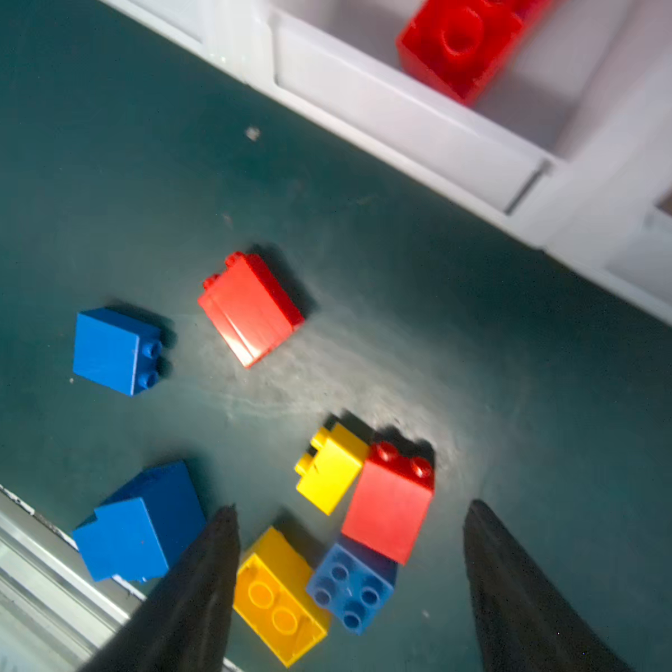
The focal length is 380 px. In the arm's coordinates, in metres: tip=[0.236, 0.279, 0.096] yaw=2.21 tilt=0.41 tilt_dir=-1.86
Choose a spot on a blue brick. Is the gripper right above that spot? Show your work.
Blue brick: pixel (353, 582)
Going straight down, the gripper lands at: (384, 404)
Error right in the picture ≈ -0.012 m
Error up in the picture ≈ -0.076 m
Picture right, in the arm's axes = (cos(yaw), sin(yaw)) = (cos(2.21), sin(2.21)) = (-0.597, 0.803)
Picture up, in the arm's axes = (-sin(yaw), cos(yaw)) = (-0.803, -0.597)
Move = error right × picture right + error up × picture up = -0.012 × (-0.597, 0.803) + (-0.076) × (-0.803, -0.597) = (0.068, 0.036) m
New position = tip + move = (0.236, 0.279) + (0.068, 0.036) = (0.304, 0.315) m
Distance to move = √(0.068² + 0.036²) = 0.077 m
Lined up (within 0.02 m)? 0.077 ≥ 0.02, so no
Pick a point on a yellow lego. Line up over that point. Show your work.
Yellow lego: pixel (275, 605)
Going straight down, the gripper lands at: (384, 404)
Error right in the picture ≈ -0.050 m
Error up in the picture ≈ -0.095 m
Picture right, in the arm's axes = (cos(yaw), sin(yaw)) = (cos(2.21), sin(2.21)) = (-0.597, 0.803)
Picture up, in the arm's axes = (-sin(yaw), cos(yaw)) = (-0.803, -0.597)
Move = error right × picture right + error up × picture up = -0.050 × (-0.597, 0.803) + (-0.095) × (-0.803, -0.597) = (0.106, 0.017) m
New position = tip + move = (0.236, 0.279) + (0.106, 0.017) = (0.342, 0.296) m
Distance to move = √(0.106² + 0.017²) = 0.107 m
Lined up already (within 0.02 m)? 0.107 ≥ 0.02, so no
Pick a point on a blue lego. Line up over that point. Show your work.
Blue lego: pixel (136, 533)
Going straight down, the gripper lands at: (384, 404)
Error right in the picture ≈ -0.117 m
Error up in the picture ≈ -0.062 m
Picture right, in the arm's axes = (cos(yaw), sin(yaw)) = (cos(2.21), sin(2.21)) = (-0.597, 0.803)
Picture up, in the arm's axes = (-sin(yaw), cos(yaw)) = (-0.803, -0.597)
Move = error right × picture right + error up × picture up = -0.117 × (-0.597, 0.803) + (-0.062) × (-0.803, -0.597) = (0.120, -0.057) m
New position = tip + move = (0.236, 0.279) + (0.120, -0.057) = (0.356, 0.222) m
Distance to move = √(0.120² + (-0.057)²) = 0.133 m
Lined up already (within 0.02 m)? 0.133 ≥ 0.02, so no
